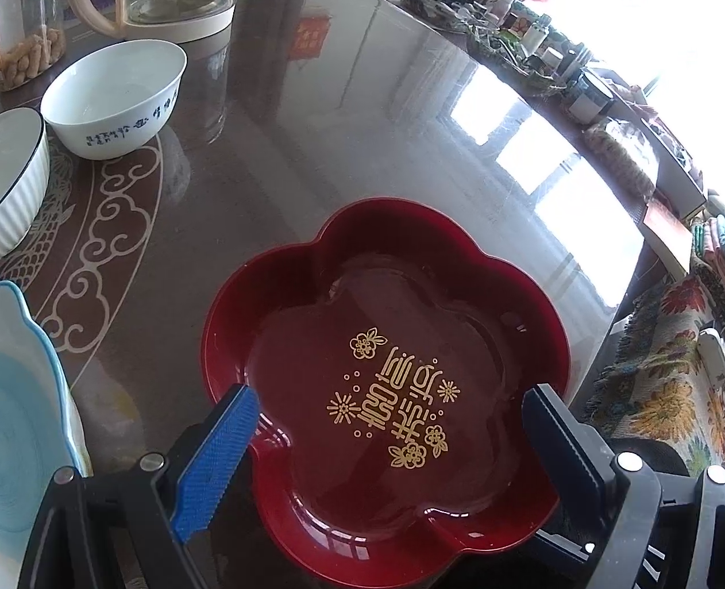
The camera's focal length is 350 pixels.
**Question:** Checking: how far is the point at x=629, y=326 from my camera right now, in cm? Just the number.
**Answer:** 70.9

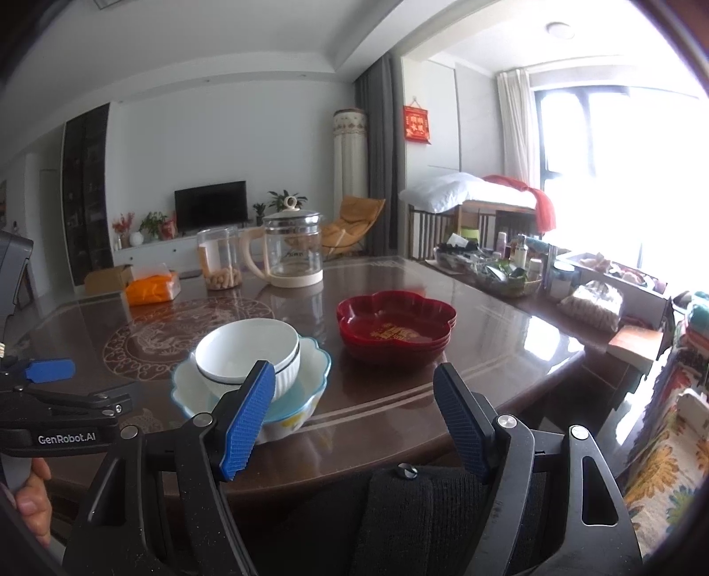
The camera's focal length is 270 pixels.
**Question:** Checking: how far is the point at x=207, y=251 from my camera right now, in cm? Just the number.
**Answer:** 61.2

